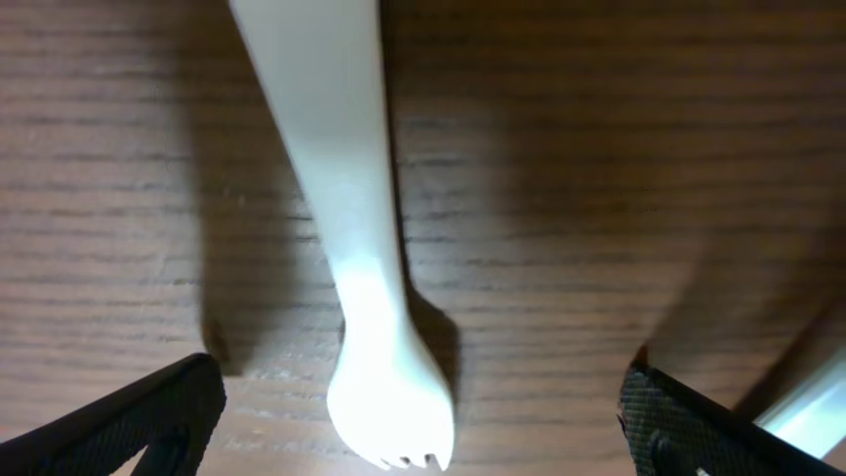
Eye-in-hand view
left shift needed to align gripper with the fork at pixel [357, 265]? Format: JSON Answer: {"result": true}
